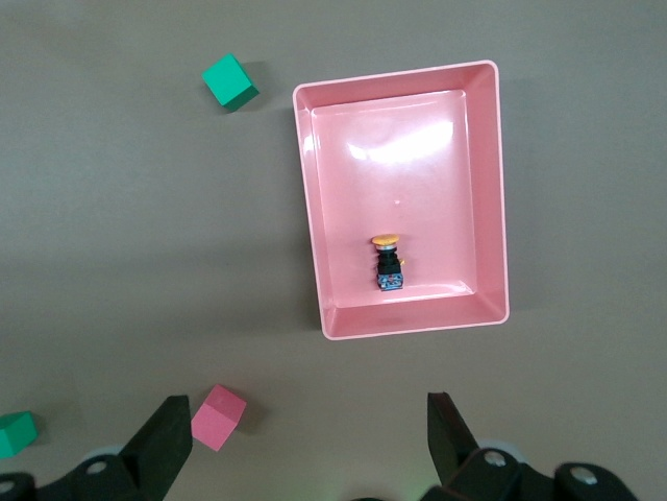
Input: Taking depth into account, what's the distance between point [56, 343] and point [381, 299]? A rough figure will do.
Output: 533 mm or so.
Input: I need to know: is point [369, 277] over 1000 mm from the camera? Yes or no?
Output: No
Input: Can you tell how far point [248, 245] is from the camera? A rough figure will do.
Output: I'd say 605 mm.
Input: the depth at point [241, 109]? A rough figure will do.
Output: 564 mm or so.
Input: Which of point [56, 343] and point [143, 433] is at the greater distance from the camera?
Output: Point [56, 343] is deeper.
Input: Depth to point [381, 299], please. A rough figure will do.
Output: Around 615 mm.
